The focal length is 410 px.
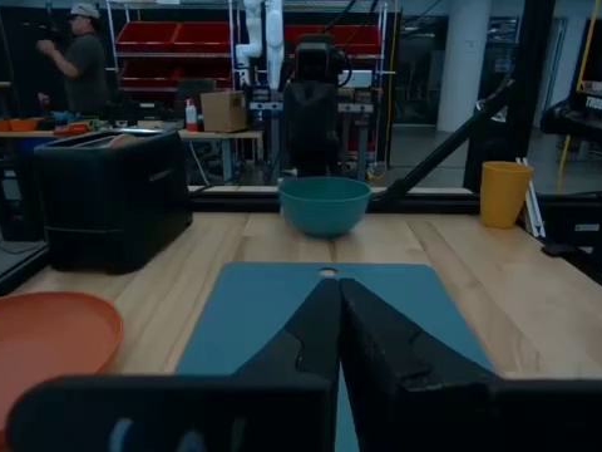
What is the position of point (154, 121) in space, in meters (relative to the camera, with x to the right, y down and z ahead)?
(-1.099, -0.788, 3.075)

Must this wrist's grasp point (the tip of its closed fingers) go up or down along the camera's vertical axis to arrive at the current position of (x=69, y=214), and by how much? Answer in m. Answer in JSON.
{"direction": "up", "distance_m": 0.035}

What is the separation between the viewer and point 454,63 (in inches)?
190.70

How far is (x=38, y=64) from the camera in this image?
3916 mm

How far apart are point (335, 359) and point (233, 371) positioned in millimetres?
318

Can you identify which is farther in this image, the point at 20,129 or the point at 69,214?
the point at 20,129

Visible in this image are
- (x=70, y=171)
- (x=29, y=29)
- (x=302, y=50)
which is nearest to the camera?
(x=70, y=171)

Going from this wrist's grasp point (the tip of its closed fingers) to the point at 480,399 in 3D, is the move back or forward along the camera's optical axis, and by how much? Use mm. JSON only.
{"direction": "back", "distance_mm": 71}

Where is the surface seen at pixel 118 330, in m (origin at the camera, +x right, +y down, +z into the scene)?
(-0.164, 0.094, 0.365)

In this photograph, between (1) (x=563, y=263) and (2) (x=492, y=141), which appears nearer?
(1) (x=563, y=263)

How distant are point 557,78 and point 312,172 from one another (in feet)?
16.883

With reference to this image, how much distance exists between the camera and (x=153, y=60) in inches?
176.00

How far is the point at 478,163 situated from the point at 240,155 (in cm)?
251.0

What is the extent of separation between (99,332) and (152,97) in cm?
457.3

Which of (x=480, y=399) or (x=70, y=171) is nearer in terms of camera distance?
(x=480, y=399)

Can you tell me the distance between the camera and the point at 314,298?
3.61 inches

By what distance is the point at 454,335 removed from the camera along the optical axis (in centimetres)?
40.4

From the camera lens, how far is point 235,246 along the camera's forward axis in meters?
0.625

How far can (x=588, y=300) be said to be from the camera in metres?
0.470

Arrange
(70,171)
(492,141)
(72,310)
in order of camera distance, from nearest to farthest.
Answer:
(72,310), (70,171), (492,141)

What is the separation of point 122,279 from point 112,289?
2.7 centimetres

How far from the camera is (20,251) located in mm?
2791

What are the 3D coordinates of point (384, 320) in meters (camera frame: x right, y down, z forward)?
(0.016, 0.018, 0.078)

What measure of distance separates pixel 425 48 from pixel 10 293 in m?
5.201

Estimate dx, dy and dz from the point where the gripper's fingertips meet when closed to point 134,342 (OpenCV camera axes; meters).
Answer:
(-0.174, 0.094, 0.289)

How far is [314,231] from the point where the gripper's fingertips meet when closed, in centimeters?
53.8

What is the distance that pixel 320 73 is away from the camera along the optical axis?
0.571m
